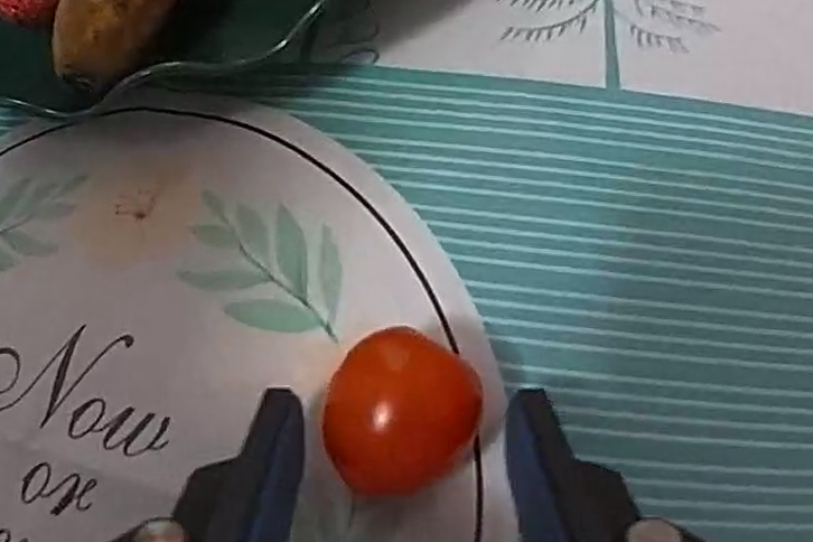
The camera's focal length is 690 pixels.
To put the red tomato at <403, 405> where the dark green scalloped plate at <235, 16> is, should it go right or left in the photo? Answer: left
Can you tell whether the red tomato at <403, 405> is farther from the camera or closer to it than the dark green scalloped plate at <235, 16>? Answer: closer
The red tomato at <403, 405> doesn't move. Which direction in the frame, up or down, does the dark green scalloped plate at <235, 16> have to travel to reach it? Answer: down
Is the width of the red tomato at <403, 405> larger than 1 cm? Return a boolean. Answer: true
